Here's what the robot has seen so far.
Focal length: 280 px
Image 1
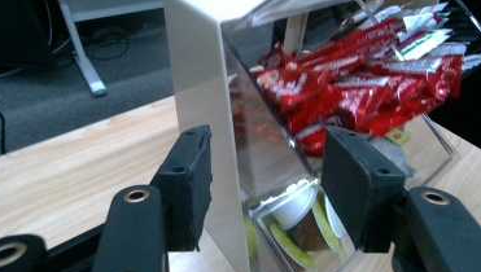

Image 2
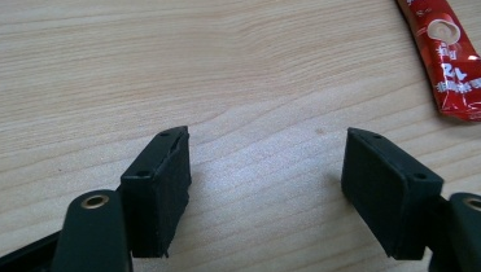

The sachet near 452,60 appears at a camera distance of 13 cm.
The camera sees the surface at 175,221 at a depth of 8 cm.
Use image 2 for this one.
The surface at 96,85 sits 13 cm from the camera.
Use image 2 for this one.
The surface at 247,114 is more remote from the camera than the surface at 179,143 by 4 cm.
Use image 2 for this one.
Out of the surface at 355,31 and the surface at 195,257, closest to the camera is the surface at 195,257.
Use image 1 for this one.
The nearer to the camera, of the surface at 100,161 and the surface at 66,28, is the surface at 100,161.
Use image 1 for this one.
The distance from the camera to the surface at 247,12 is 15 cm.
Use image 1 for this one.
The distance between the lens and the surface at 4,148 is 118 cm.
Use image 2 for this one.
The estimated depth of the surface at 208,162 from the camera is 11 cm.
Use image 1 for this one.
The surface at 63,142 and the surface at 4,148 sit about 108 cm from each other.
